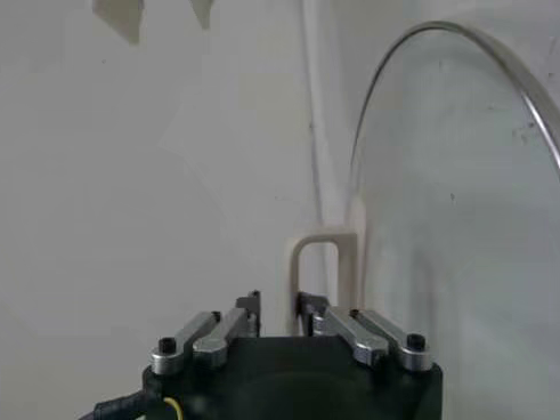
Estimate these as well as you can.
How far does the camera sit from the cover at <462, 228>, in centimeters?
Estimated at 19 centimeters.
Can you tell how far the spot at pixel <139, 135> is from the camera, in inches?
23 inches.
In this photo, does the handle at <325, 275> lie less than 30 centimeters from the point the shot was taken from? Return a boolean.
false
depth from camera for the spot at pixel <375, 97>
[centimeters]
Looks like 29 centimeters.
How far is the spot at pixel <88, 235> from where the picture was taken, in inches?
That's 23 inches.
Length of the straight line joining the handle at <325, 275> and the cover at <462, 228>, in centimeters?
Around 44 centimeters.
